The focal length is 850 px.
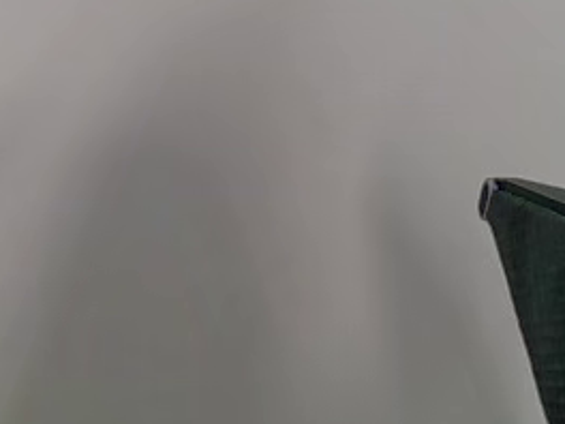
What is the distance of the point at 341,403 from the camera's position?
13.0cm

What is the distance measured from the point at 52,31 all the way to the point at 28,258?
0.193 feet

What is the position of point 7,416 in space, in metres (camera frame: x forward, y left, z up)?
(0.113, 0.038, -0.028)

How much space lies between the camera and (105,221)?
140mm

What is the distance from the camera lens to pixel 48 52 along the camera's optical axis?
0.163 m

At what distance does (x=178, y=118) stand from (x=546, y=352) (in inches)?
3.45

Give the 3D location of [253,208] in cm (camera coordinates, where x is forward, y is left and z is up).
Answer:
(15.2, 0.5, 0.1)

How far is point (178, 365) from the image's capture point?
12.7 cm

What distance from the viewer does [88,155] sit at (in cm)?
14.8

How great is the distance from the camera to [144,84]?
0.165m

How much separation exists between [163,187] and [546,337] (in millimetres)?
74

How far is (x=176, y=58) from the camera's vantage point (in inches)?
6.77

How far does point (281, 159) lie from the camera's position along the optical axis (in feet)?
0.531

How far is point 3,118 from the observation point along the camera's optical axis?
14.8 centimetres

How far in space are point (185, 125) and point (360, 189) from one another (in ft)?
0.116

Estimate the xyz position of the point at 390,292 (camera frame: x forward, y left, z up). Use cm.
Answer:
(14.7, -1.8, -1.3)

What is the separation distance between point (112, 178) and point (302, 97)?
4.8 centimetres
